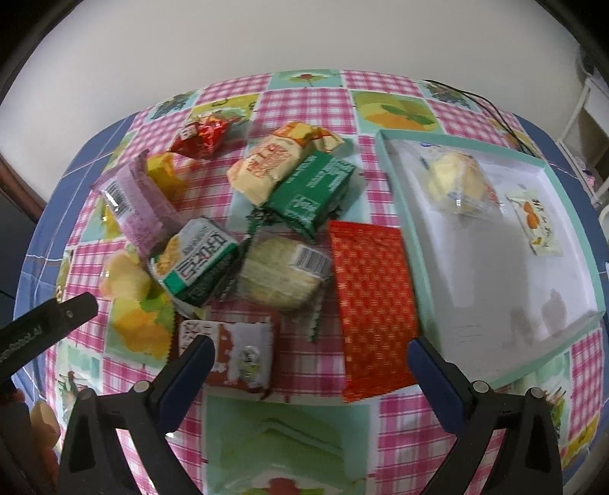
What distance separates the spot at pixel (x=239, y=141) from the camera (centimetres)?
23.9 cm
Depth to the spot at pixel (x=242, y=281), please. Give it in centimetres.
15.1 cm
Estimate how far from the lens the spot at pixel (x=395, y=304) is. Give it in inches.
5.8 in
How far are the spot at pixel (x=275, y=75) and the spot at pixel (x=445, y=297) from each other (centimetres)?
41.6 cm
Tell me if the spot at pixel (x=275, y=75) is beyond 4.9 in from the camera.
yes
